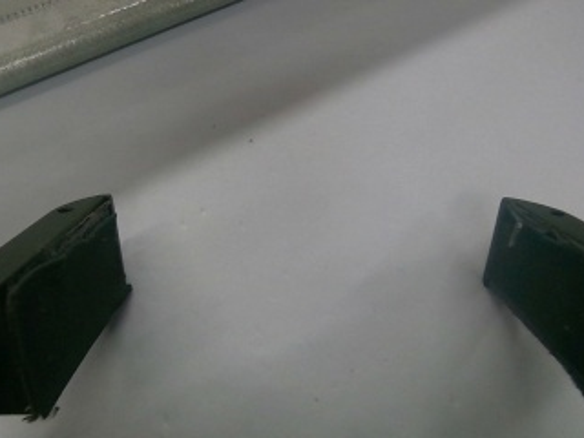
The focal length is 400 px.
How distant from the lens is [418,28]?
138mm

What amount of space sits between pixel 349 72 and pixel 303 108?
0.070 feet

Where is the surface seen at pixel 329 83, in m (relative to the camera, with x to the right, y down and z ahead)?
(0.012, -0.043, 0.126)

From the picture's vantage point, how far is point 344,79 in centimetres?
12.7

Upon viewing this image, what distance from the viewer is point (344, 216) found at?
10.9 cm

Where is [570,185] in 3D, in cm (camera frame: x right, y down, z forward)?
(8.1, -1.0, 11.7)

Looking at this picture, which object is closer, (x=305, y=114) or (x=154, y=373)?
(x=154, y=373)

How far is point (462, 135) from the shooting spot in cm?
12.2

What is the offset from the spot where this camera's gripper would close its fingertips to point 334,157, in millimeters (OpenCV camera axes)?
(6, -20, 4)

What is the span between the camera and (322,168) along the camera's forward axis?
11.4 cm

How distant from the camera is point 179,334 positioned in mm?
94

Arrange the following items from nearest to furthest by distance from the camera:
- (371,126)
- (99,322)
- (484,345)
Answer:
(99,322) → (484,345) → (371,126)

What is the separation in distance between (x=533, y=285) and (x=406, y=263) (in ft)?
0.105

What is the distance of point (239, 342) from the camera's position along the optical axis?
0.311 ft

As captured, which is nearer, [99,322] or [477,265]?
[99,322]

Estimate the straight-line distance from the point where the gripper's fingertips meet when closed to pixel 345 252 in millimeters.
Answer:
12

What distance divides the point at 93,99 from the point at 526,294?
125 millimetres

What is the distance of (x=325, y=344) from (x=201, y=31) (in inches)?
4.18

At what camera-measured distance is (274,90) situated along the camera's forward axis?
0.406 feet

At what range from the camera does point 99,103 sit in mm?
118

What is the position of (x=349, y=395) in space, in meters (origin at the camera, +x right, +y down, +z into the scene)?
(0.013, 0.041, 0.092)

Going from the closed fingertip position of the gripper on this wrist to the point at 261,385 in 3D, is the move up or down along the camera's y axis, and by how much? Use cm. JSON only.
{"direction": "down", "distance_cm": 3.7}

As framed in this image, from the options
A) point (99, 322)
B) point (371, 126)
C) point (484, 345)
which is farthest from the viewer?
point (371, 126)

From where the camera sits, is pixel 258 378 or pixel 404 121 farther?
pixel 404 121

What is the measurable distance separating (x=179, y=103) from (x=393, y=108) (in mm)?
66

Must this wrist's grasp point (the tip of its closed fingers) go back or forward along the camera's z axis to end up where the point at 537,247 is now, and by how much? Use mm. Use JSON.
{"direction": "back", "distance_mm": 36}

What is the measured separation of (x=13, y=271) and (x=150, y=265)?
44 millimetres
